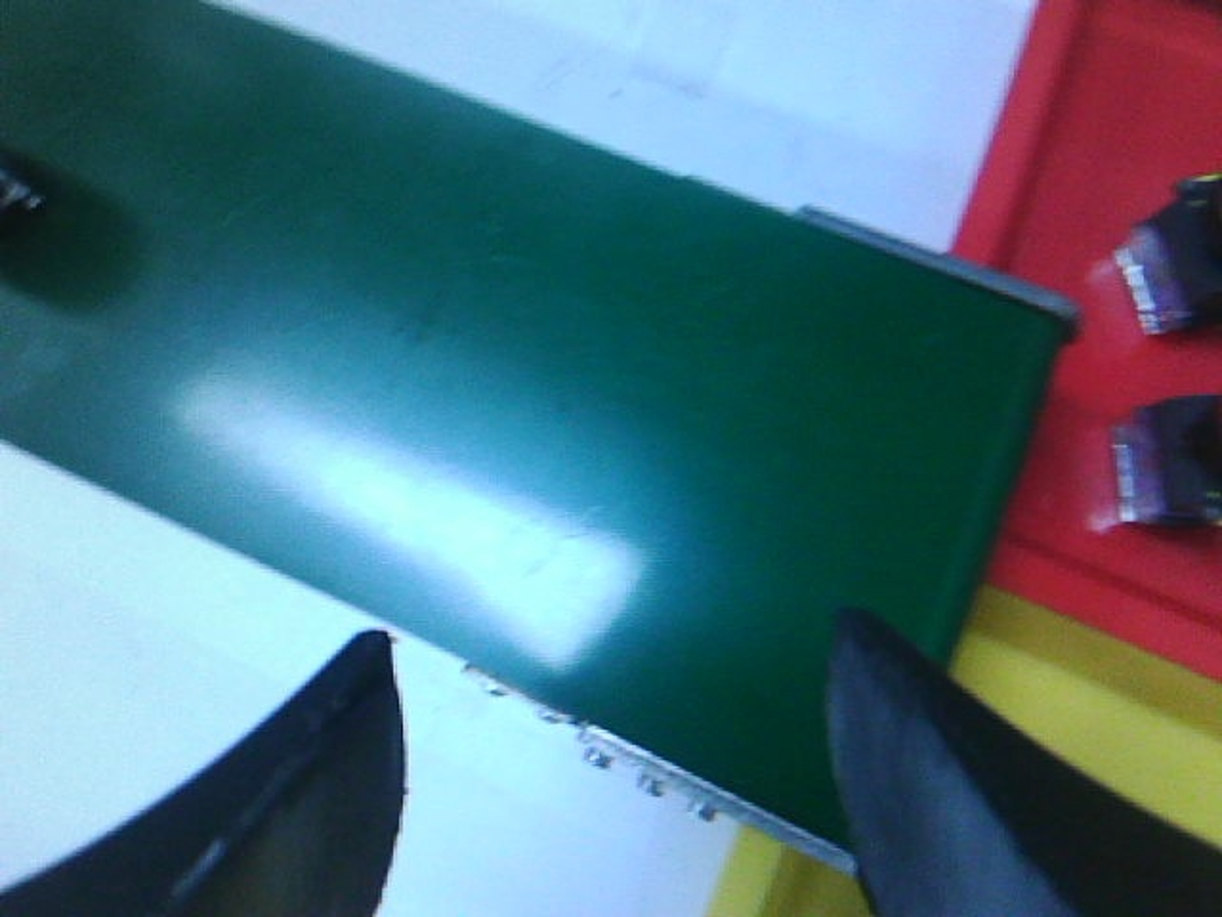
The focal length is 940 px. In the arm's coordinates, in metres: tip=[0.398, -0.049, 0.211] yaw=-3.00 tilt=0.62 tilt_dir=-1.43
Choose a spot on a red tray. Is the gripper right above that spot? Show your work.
Red tray: pixel (1114, 109)
Going straight down, the gripper lands at: (627, 694)
Error right in the image: about 0.179 m
Error up in the image: about 0.199 m
Image right, in the arm's axes = (cos(yaw), sin(yaw)) = (cos(-3.00), sin(-3.00)) = (-0.990, -0.141)
Image up, in the arm's axes = (-sin(yaw), cos(yaw)) = (0.141, -0.990)
Move = error right * image right + error up * image up = 0.179 * (-0.990, -0.141) + 0.199 * (0.141, -0.990) = (-0.149, -0.222) m
New position = tip + move = (0.398, -0.049) + (-0.149, -0.222) = (0.249, -0.271) m
Length of the move = sqrt((-0.149)^2 + (-0.222)^2) = 0.267 m
Lined up (within 0.02 m)? 0.267 >= 0.02, so no
